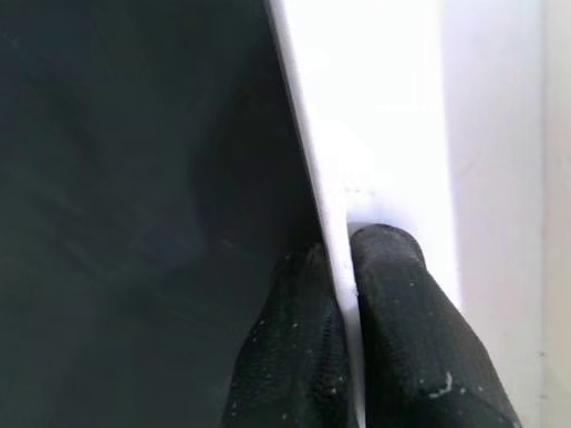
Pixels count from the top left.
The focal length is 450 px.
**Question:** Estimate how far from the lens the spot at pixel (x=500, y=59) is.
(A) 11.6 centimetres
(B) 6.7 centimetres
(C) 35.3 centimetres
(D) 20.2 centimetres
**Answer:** A

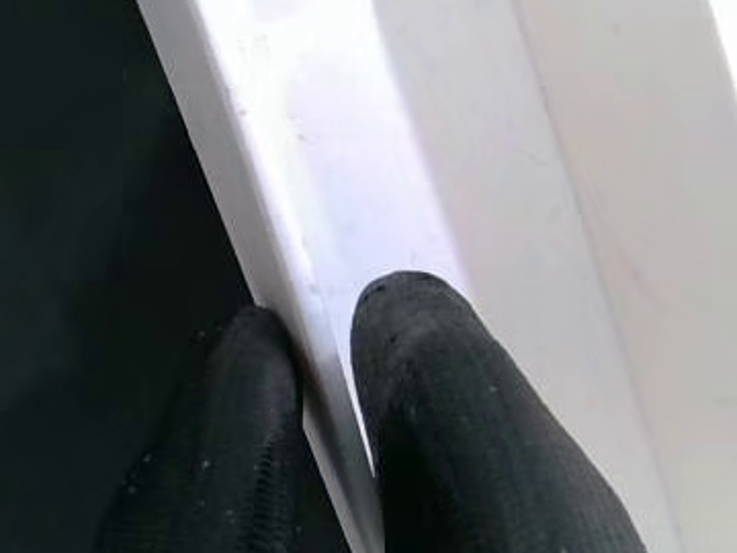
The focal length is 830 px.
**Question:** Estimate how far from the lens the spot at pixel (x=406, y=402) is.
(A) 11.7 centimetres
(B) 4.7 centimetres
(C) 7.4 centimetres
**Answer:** C

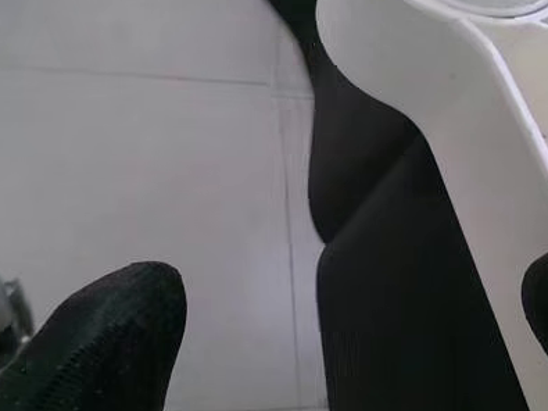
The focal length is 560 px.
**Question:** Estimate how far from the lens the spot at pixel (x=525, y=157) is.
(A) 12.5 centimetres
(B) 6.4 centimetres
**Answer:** A

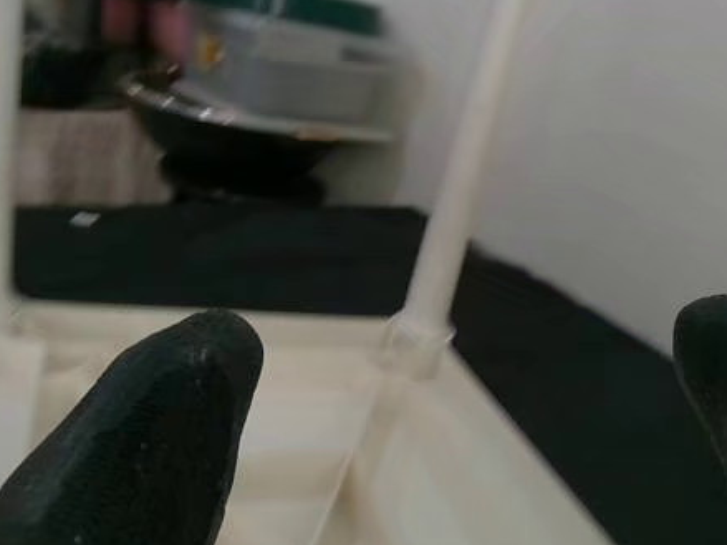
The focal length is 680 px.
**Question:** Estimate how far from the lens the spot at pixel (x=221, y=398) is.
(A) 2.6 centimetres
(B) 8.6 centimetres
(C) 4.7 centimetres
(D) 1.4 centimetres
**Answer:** B

